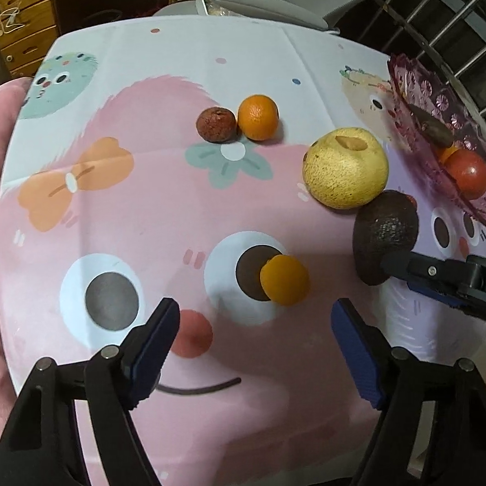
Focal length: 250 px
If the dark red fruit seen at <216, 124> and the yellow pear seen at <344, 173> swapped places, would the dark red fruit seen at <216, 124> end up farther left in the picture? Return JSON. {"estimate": "no"}
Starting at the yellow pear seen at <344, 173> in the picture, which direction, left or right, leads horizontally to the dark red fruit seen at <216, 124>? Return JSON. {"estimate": "left"}
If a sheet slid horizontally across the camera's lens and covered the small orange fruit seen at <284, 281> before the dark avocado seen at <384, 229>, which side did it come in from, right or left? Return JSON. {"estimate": "left"}
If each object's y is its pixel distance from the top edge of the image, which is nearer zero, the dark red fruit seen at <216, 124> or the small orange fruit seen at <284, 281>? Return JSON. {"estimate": "the dark red fruit"}
